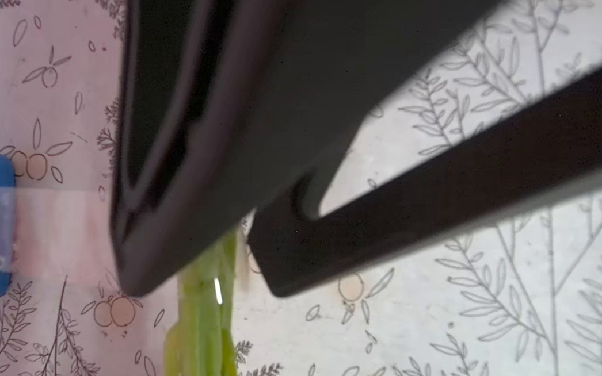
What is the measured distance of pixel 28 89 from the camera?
0.412ft

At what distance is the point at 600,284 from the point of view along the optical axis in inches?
5.15

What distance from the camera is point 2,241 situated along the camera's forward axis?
0.115 metres

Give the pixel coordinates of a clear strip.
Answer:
(60, 234)

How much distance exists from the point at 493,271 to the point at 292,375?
6.7cm

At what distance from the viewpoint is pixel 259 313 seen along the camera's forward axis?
0.410 feet

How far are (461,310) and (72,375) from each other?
13.1 cm

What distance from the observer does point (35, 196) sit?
12.3cm

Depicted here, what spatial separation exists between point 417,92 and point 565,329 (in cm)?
7.6

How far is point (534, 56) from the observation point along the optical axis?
134mm

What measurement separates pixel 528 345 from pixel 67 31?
6.93 inches

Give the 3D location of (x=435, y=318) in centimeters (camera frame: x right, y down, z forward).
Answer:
(3.9, 3.8, 12.8)

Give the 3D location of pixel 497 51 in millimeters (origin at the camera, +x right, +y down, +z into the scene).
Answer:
(54, -36, 134)

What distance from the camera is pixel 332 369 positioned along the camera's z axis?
125mm

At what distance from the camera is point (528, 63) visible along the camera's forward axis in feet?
0.439
